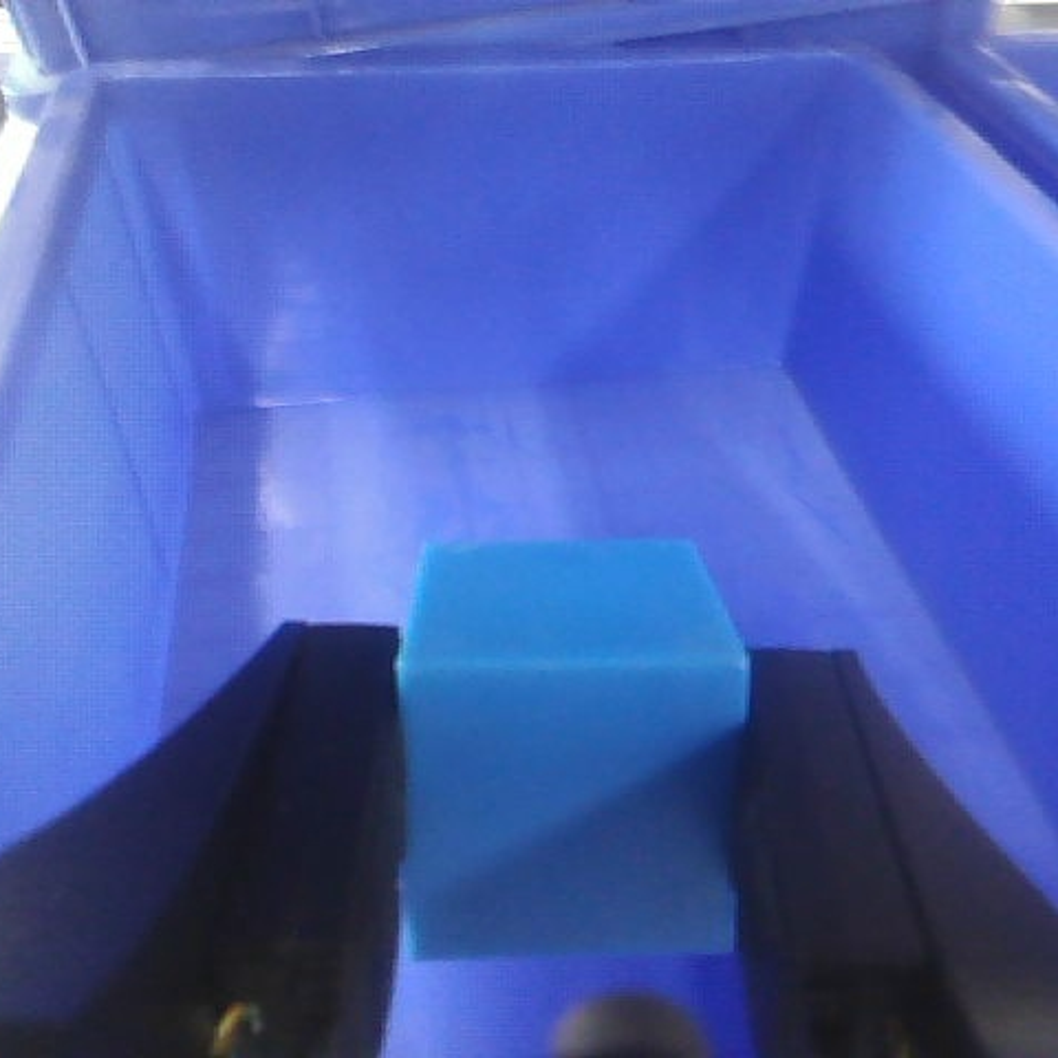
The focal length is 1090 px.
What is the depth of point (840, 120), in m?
0.492
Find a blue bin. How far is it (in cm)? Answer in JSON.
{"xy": [318, 318], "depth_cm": 51.5}
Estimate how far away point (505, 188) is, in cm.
49.4
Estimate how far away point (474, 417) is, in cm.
54.3
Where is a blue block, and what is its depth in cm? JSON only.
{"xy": [574, 673], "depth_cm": 10.1}
